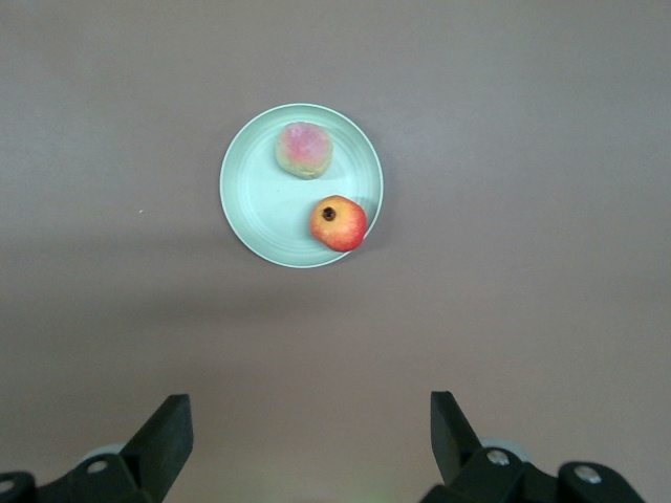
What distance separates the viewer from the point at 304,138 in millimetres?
516

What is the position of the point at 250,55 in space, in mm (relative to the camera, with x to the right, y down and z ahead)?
(-121, -272, 554)

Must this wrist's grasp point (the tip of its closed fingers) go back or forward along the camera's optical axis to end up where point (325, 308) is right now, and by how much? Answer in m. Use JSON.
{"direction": "forward", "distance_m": 0.454}

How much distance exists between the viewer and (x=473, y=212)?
595 mm

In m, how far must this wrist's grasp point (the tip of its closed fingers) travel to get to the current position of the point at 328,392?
0.504

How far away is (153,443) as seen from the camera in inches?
4.66

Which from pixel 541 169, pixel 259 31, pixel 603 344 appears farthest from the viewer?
pixel 603 344

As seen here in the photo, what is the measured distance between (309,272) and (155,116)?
31.0 centimetres

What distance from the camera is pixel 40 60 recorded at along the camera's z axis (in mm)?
550

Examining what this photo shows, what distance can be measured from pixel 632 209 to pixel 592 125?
14.0cm

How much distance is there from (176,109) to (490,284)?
0.522 meters

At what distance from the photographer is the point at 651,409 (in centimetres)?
65.5

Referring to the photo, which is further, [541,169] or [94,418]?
[94,418]

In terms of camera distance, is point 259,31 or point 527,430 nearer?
point 259,31

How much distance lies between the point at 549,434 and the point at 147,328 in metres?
0.667

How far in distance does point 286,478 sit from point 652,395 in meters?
0.611

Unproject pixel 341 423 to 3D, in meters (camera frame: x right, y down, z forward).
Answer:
(0.005, 0.275, 0.651)

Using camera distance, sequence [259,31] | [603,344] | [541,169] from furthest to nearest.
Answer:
[603,344] > [541,169] > [259,31]

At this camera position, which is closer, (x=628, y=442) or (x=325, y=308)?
(x=325, y=308)

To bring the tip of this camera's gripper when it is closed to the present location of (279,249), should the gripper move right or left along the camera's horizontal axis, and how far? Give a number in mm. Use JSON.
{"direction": "left", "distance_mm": 74}

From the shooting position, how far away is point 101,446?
65.3cm

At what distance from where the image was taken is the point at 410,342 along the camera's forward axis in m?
0.629

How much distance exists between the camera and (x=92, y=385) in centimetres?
63.4

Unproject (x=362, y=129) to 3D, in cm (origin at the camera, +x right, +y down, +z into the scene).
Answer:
(3.4, -17.5, 57.3)

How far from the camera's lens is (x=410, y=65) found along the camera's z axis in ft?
1.832

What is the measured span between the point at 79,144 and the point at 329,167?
357 mm

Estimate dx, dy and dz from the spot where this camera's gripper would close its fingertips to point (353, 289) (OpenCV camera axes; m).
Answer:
(0.034, -0.005, 0.449)
